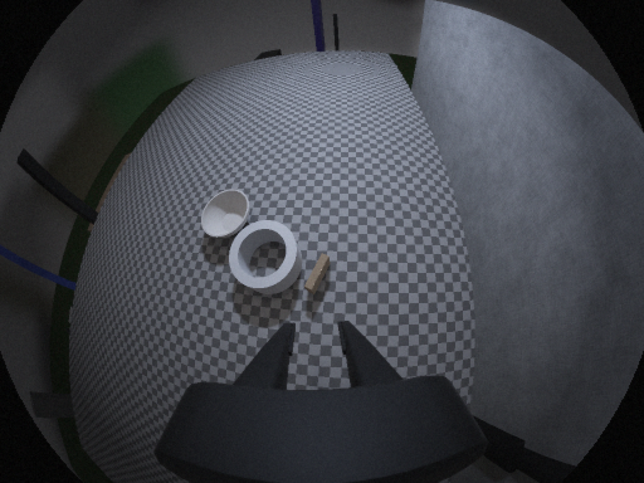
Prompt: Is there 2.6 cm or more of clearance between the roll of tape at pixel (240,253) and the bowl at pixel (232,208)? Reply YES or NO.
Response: NO

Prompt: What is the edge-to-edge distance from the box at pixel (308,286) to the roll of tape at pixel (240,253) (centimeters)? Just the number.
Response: 2.4

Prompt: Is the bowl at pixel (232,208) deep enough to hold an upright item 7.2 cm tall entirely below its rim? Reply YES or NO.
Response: NO

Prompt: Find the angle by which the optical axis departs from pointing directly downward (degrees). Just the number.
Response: 24

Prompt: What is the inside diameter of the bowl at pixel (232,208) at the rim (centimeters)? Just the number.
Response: 9.2

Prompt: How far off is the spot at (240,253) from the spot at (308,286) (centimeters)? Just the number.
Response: 11.8

